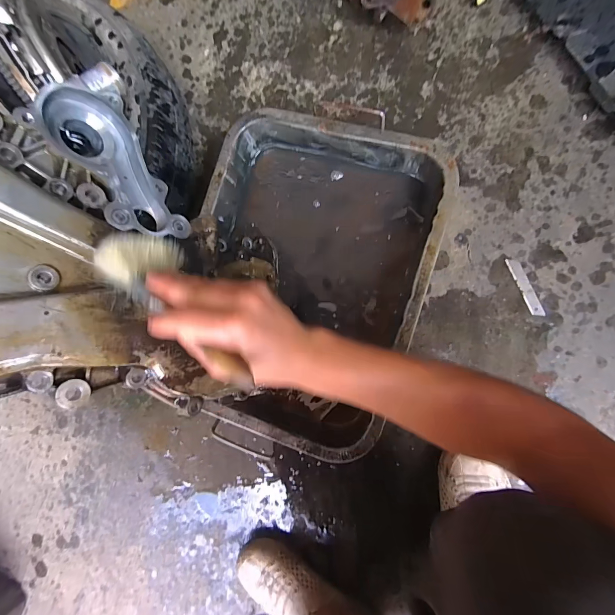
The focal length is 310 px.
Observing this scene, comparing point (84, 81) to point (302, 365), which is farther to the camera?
point (84, 81)

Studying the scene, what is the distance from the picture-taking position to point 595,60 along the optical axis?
491 millimetres

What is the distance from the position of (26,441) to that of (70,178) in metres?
0.674

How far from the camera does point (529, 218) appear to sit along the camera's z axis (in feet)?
1.720

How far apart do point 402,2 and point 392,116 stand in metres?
0.166

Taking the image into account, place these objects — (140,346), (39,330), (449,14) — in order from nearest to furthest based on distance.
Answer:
(39,330) < (140,346) < (449,14)

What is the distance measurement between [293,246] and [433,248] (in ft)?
0.758

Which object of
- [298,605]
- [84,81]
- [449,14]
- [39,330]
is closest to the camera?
[39,330]

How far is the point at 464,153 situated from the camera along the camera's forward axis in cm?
54.7

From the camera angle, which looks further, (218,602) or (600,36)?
(218,602)

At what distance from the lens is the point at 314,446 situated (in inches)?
18.39

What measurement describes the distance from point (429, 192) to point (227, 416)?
0.490 m

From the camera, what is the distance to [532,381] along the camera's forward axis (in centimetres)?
50.7

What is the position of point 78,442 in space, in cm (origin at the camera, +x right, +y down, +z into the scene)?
(-47.4, 27.8, 64.6)

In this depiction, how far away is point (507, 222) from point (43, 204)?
620mm

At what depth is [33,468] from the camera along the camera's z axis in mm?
659

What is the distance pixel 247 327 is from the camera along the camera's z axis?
0.239m

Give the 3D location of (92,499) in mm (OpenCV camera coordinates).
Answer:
(-435, 390, 633)

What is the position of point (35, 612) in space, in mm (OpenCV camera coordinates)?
(-565, 634, 649)

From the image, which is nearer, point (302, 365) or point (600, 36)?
point (302, 365)

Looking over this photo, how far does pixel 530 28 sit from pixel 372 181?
1.250 feet

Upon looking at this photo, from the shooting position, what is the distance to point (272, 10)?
627 millimetres

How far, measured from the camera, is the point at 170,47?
663 millimetres
